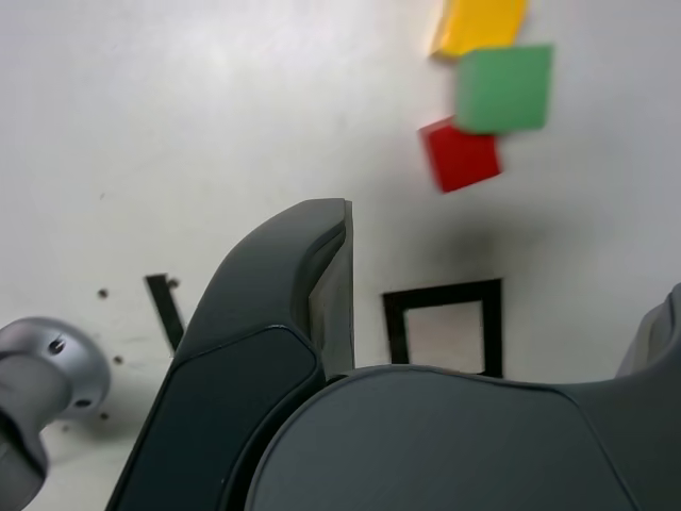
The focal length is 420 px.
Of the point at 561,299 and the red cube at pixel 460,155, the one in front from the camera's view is the red cube at pixel 460,155.
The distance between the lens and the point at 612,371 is 13.7 in.
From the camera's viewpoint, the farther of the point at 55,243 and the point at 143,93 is the point at 55,243.
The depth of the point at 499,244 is 12.4 in.
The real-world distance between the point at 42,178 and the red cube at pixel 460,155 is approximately 12.3 in.
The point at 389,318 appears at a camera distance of 13.6 in.
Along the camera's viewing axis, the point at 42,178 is 12.5 in out.
